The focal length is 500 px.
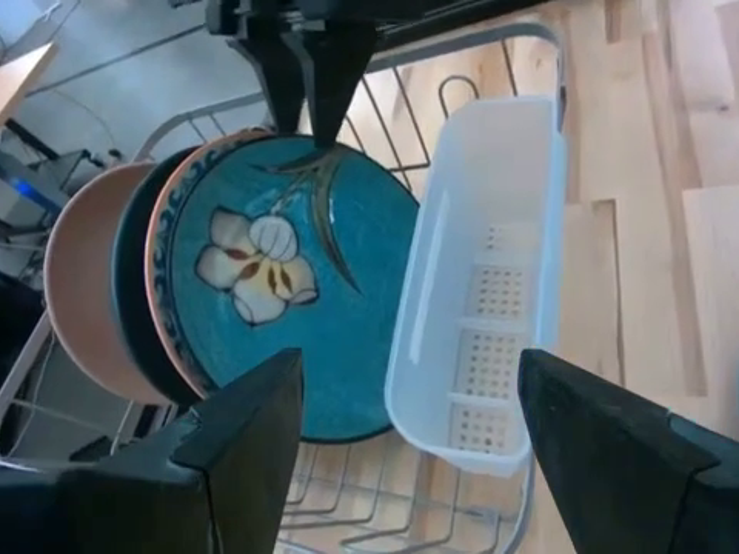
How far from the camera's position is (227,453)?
63mm

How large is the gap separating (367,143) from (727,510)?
1.703ft

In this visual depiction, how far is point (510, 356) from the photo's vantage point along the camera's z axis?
0.995 feet

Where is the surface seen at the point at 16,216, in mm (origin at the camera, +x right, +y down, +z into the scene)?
(-1901, -327, 2655)

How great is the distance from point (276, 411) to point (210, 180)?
0.254 meters

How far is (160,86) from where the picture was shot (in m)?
3.053

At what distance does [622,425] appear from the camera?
70 millimetres

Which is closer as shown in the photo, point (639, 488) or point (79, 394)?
point (639, 488)

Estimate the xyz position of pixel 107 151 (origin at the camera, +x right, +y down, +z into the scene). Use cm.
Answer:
(-151.6, -72.5, 286.4)

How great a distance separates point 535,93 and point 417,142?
0.120m

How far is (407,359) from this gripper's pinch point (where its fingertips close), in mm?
118

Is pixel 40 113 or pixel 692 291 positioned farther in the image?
pixel 40 113

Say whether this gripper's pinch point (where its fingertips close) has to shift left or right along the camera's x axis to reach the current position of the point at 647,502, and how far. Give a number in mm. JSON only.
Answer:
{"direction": "right", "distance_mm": 27}

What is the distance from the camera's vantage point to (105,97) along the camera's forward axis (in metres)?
3.314

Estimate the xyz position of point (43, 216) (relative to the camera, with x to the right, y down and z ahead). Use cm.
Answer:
(-170.7, -31.9, 259.0)

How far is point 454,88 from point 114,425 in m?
1.713

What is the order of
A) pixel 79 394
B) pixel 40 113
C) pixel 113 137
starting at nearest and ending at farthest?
pixel 79 394 → pixel 113 137 → pixel 40 113

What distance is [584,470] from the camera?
80 millimetres

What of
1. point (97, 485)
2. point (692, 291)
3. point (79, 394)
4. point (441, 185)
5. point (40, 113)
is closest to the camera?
point (97, 485)

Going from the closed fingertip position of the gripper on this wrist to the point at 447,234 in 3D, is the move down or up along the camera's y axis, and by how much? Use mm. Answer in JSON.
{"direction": "up", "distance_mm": 43}

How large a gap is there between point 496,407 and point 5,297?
2500 mm

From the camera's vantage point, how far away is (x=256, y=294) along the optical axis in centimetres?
31.7

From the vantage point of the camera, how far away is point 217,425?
0.227 feet

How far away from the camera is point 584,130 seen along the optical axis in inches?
16.88

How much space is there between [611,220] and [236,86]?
2.612 metres

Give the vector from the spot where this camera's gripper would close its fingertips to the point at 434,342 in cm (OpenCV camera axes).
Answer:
(2.4, 1.4, 15.0)

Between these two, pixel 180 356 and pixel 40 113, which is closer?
pixel 180 356
